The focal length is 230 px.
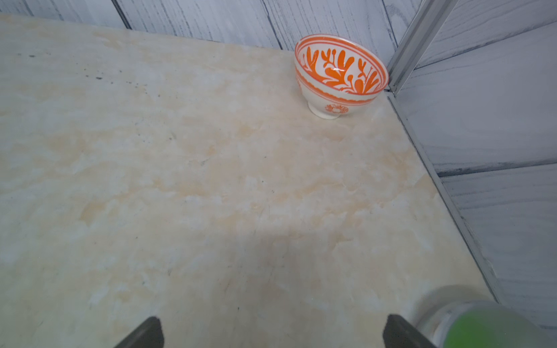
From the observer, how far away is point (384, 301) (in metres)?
0.186

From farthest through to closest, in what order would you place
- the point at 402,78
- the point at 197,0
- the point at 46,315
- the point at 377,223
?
the point at 402,78 > the point at 197,0 > the point at 377,223 > the point at 46,315

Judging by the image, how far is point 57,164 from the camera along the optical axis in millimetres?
194

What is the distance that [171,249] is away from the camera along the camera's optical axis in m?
0.175

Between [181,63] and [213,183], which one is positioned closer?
[213,183]

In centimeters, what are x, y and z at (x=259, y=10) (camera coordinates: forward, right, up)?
(34.7, -2.8, 22.4)

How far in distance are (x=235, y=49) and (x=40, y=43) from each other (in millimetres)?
233

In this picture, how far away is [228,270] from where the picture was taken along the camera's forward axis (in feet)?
0.572

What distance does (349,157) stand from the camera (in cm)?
27.4

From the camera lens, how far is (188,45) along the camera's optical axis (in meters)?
0.333

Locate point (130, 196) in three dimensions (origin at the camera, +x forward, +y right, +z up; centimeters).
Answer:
(19.1, -12.7, -1.9)

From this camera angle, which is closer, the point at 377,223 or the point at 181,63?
the point at 377,223

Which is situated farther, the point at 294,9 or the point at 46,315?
the point at 294,9

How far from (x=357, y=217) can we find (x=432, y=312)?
0.311 feet

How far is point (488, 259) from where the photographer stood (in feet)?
0.901

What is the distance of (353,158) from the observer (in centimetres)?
27.4

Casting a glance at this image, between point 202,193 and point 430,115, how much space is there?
0.360 m

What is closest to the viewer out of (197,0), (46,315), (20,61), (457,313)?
(46,315)

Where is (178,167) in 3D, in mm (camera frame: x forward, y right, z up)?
(216, -97, 5)

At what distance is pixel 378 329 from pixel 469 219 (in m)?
0.216

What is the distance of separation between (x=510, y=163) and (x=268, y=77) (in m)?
0.313

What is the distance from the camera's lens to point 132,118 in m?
0.238

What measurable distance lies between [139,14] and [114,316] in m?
0.364
